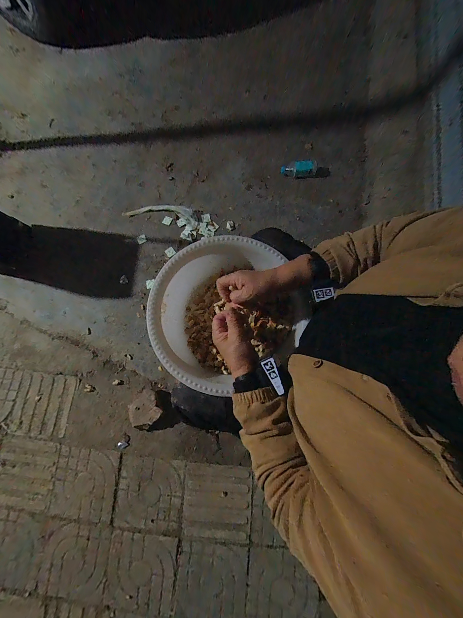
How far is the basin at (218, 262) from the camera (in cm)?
51.0
